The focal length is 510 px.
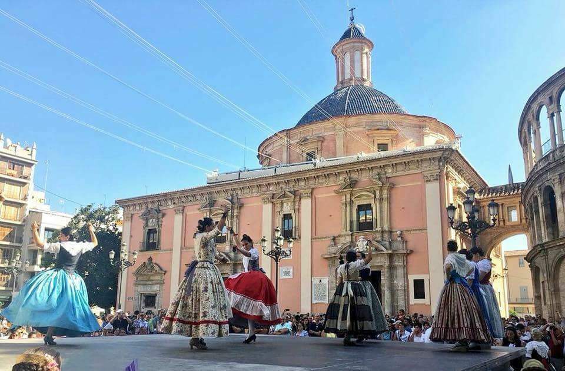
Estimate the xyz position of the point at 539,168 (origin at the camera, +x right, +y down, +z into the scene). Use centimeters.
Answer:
(1139, -74, 2242)

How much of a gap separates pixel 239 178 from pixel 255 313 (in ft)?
75.9

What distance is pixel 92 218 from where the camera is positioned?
36.3 m

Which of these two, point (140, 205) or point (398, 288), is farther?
point (140, 205)

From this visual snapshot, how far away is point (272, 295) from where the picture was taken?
7.80 m

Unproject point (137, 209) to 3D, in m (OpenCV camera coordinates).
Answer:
(-9.34, 1.57, 32.56)

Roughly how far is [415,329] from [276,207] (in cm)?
1576

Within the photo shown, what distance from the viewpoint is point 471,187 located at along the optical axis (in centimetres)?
1446

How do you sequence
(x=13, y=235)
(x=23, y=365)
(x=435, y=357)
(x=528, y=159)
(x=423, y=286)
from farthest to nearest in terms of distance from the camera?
(x=13, y=235), (x=528, y=159), (x=423, y=286), (x=435, y=357), (x=23, y=365)

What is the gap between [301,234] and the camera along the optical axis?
1019 inches

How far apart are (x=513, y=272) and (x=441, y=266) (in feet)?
138

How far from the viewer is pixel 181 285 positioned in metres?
6.19

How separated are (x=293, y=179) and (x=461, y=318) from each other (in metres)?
20.6

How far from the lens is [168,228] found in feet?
102

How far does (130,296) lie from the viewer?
30938 mm

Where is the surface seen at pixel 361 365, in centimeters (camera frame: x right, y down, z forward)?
(68, 156, 439)

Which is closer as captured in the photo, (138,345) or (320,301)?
(138,345)

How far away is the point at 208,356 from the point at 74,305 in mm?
2075

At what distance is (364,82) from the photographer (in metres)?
33.9

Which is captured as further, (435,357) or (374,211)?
(374,211)

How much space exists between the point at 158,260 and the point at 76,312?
82.5ft

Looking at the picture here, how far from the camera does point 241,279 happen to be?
769 cm

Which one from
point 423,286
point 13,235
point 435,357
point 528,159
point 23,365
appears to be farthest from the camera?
point 13,235
